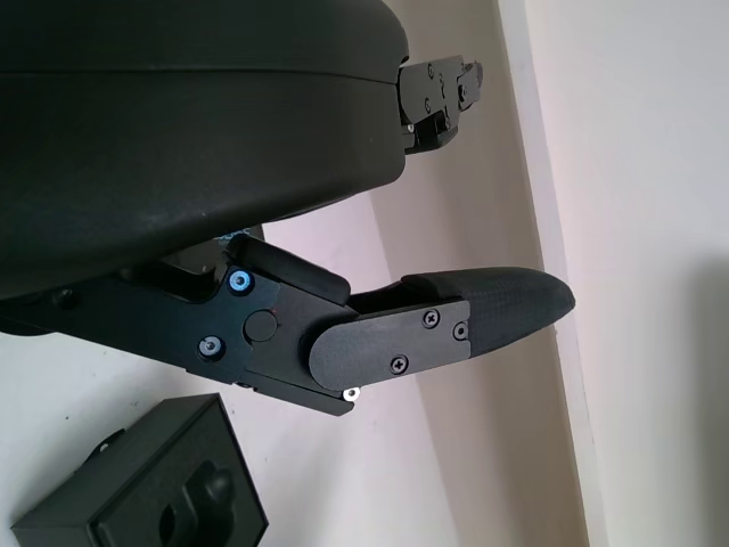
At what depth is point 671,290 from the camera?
0.49 meters

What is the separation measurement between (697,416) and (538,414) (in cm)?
18.5

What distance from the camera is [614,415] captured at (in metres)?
0.56

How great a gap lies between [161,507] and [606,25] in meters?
0.51

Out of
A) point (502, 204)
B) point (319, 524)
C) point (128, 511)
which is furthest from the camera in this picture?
point (502, 204)

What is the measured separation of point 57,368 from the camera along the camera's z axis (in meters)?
0.16

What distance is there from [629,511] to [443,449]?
0.872ft

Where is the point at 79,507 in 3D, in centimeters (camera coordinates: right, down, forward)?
(-8.9, 7.5, 13.9)

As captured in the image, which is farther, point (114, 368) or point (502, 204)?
point (502, 204)

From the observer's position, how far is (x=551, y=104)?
45.3 centimetres

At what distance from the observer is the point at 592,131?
45.4 cm

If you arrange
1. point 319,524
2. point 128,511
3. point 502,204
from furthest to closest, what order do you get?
point 502,204
point 319,524
point 128,511

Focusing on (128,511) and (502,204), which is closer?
(128,511)

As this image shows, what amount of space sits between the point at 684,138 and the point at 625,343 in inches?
9.27

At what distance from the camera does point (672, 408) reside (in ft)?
1.78

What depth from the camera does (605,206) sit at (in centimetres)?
47.8

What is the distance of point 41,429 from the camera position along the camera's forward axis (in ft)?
0.50

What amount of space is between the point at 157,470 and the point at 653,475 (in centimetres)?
65.7

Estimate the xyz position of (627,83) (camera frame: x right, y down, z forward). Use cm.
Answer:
(25.7, -18.1, 43.2)

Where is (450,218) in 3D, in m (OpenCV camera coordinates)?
(0.099, -0.058, 0.512)

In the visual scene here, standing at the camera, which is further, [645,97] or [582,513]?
[582,513]

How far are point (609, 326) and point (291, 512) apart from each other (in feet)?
1.36

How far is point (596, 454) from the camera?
59.1cm
